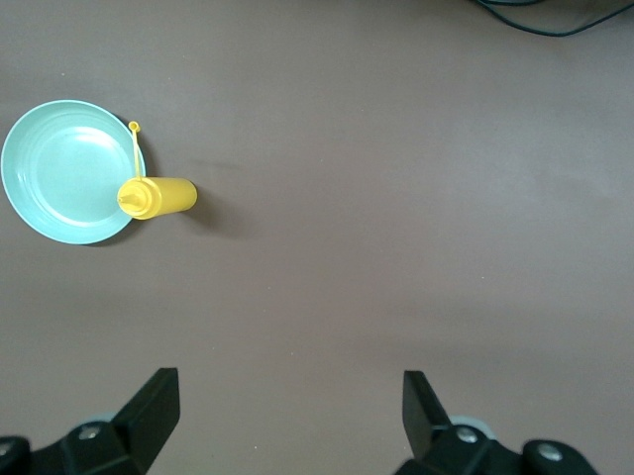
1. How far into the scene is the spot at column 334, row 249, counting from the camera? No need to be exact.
Looks like 23 in.
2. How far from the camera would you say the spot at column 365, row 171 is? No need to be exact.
22 in.
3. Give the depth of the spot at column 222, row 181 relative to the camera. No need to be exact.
Its depth is about 22 in.
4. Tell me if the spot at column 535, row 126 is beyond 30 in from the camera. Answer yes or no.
no
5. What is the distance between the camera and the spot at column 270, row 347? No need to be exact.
Depth: 23 in.
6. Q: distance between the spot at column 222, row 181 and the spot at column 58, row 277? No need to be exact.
11 in
